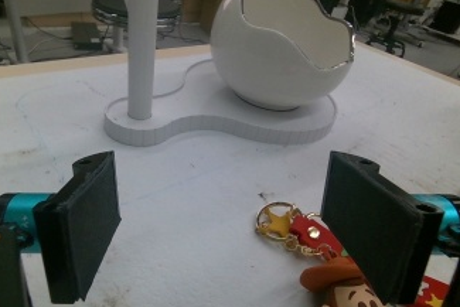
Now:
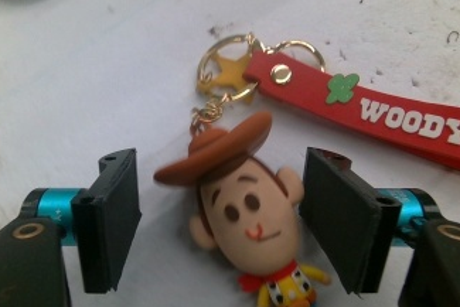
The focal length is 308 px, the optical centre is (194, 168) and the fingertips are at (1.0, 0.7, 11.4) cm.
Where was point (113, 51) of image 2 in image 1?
[195, 193]
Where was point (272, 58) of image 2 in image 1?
[308, 222]
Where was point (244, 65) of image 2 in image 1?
[286, 221]
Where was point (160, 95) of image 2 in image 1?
[230, 228]
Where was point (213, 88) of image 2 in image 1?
[266, 231]
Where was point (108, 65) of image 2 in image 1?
[191, 201]
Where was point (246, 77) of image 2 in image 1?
[292, 230]
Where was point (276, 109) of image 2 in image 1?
[307, 254]
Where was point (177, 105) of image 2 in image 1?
[242, 237]
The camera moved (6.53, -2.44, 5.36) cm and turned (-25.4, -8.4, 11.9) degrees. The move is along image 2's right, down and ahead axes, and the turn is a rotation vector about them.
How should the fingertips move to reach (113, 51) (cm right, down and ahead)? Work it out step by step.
Match in image 1: (195, 193)
Lens distortion: small
With the camera's turn undone = (195, 193) rotated by (25.4, 8.4, -11.9) degrees = (233, 46)
Shift in x = 233 - 113 = 120 px
Pixels from centre = 233 - 194 = 39 px
Depth = (focal length * move right - pixels from centre * move ahead) / shift = (308 * 6.53 - 39 * 5.36) / 120 = (2011.24 - 209.04) / 120 = 1802.2 / 120 = 15.0 cm
Right of the camera = (x - centre x) * depth / focal length = (113 - 194) * 15.0 / 308 = -3.9 cm
Down from the camera = (y - centre y) * depth / focal length = (51 - 168) * 15.0 / 308 = -5.7 cm
From the fingertips = (right, down, depth) - fingertips = (-3.9, -5.7, 15.0) - (1.0, 0.7, 11.4) = (-4.9, -6.4, 3.6) cm
Is that point where the fingertips would close? no
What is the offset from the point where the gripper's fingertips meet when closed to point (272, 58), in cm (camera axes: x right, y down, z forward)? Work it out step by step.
Match in image 1: (308, 222)
Lens distortion: small
With the camera's turn undone = (308, 222) rotated by (25.4, 8.4, -11.9) degrees = (364, 49)
Shift in x = 364 - 272 = 92 px
Pixels from centre = 364 - 194 = 170 px
Depth = (focal length * move right - pixels from centre * move ahead) / shift = (308 * 6.53 - 170 * 5.36) / 92 = (2011.24 - 911.2) / 92 = 1100.04 / 92 = 12.0 cm
Right of the camera = (x - centre x) * depth / focal length = (272 - 194) * 12.0 / 308 = 3.0 cm
Down from the camera = (y - centre y) * depth / focal length = (58 - 168) * 12.0 / 308 = -4.3 cm
From the fingertips = (right, down, depth) - fingertips = (3.0, -4.3, 12.0) - (1.0, 0.7, 11.4) = (2.0, -5.0, 0.6) cm
Is that point where the fingertips would close? no
